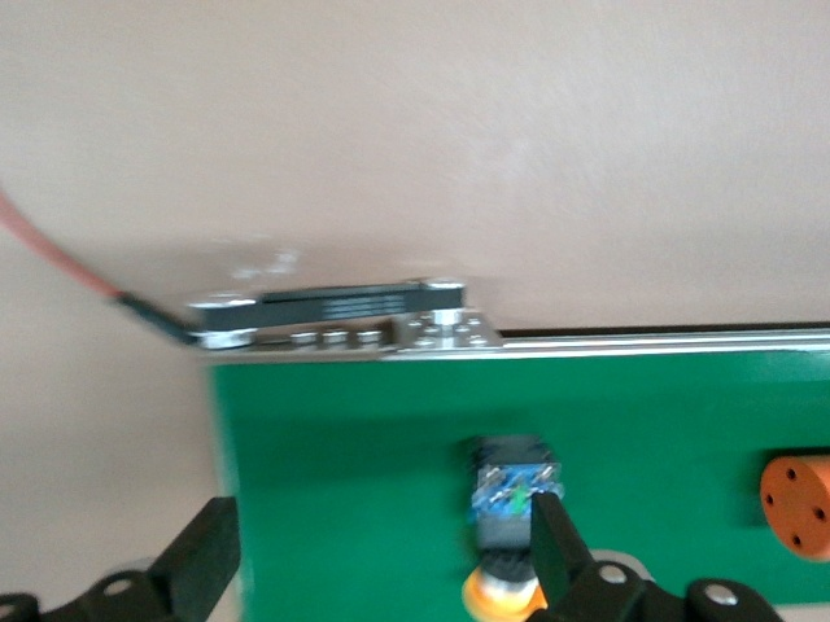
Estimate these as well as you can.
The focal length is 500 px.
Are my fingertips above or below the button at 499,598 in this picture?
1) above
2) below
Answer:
1
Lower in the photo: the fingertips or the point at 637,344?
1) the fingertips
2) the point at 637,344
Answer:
1
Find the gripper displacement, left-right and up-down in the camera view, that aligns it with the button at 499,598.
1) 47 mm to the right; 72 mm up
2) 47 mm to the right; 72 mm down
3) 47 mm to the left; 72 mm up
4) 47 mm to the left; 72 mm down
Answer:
2
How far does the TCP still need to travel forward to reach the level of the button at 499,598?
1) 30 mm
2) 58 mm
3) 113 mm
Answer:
2
